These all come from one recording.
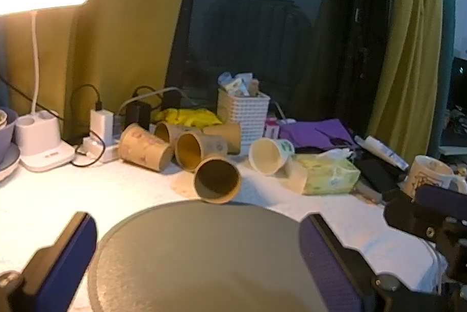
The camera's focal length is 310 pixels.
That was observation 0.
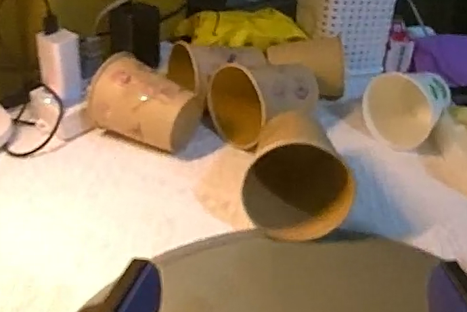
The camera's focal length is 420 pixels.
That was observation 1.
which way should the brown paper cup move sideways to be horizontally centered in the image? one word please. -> right
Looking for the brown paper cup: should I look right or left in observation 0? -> left
